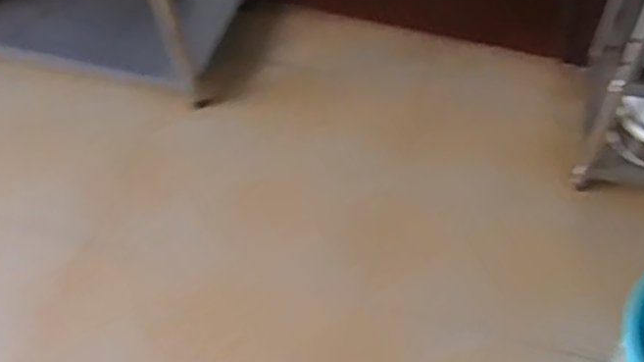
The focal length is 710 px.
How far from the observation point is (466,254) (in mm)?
1689

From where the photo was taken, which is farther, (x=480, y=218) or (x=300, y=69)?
(x=300, y=69)

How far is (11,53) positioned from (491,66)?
49.39 inches

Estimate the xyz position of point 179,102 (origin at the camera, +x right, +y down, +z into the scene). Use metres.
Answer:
(-0.368, -0.208, 1.944)

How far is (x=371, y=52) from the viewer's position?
6.023 ft

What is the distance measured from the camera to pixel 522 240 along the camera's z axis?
5.424 feet

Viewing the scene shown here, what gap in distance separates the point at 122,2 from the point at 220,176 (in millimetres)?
528

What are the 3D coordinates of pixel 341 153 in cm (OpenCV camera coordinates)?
(5.6, -7.2, 185.4)

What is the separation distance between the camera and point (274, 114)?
6.213 feet

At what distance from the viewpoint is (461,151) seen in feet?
5.742

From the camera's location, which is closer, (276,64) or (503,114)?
(503,114)

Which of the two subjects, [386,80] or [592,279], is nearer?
[592,279]

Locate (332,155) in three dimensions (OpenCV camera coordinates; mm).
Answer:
(33, -67, 1857)

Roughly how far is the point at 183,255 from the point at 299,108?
0.479m

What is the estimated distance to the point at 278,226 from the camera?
6.123 feet

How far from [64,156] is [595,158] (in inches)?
52.17

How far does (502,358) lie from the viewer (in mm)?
1448

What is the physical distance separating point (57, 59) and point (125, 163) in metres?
0.351

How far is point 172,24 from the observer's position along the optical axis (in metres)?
1.596

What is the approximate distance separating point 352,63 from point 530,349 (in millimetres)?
848

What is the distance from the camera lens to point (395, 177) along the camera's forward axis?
5.930 feet
